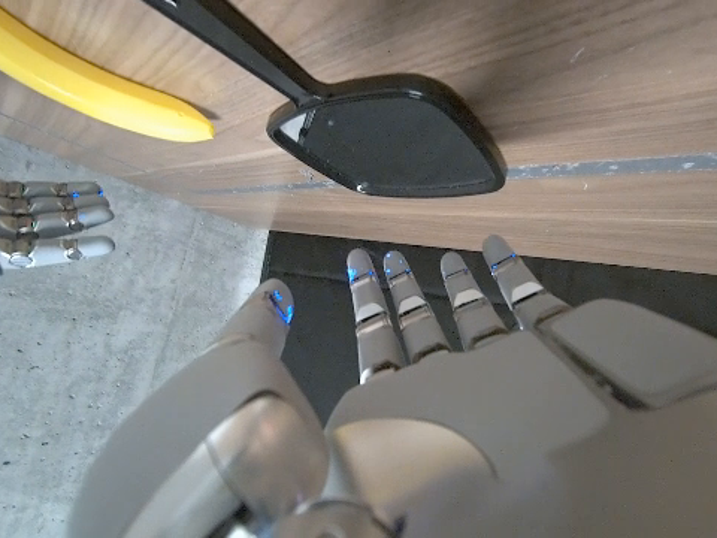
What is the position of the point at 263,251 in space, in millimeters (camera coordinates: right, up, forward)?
(-283, 47, 1042)

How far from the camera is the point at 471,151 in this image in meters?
0.232

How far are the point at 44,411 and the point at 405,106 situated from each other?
96.2 centimetres

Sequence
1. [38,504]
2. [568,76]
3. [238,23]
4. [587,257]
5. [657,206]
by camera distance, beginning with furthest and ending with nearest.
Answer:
1. [38,504]
2. [587,257]
3. [657,206]
4. [238,23]
5. [568,76]

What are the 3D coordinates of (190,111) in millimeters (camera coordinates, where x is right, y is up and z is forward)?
(-147, 128, 312)

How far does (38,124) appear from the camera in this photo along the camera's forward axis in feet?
1.794

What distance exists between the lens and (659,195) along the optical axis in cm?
23.1

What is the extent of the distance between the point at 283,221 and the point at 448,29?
2.212ft

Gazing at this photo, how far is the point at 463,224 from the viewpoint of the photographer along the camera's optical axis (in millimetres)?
433

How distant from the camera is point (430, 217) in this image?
440 mm

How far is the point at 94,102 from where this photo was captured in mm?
291

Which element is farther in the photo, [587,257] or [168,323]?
[168,323]

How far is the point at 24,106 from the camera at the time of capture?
18.63 inches

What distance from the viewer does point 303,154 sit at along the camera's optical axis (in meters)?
0.324

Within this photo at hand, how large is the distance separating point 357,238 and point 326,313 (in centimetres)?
18.4

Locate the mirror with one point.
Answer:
(393, 142)

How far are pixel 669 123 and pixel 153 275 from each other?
0.978 m

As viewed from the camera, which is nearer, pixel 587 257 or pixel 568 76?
pixel 568 76
